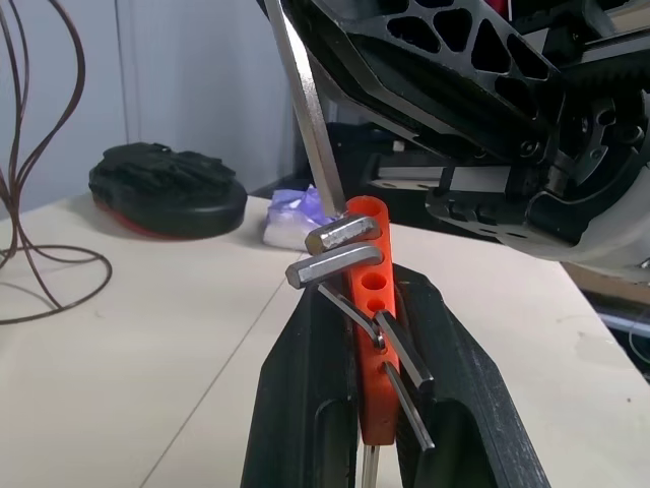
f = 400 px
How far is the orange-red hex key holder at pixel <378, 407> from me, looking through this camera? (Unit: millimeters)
67 mm or so.

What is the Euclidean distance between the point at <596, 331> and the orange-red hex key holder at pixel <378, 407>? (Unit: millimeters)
Best guess: 508 mm.

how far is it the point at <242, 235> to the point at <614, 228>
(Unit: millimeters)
approx 536 mm

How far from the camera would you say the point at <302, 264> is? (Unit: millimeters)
Its depth is about 72 mm.

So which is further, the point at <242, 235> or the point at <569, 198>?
I think the point at <242, 235>.

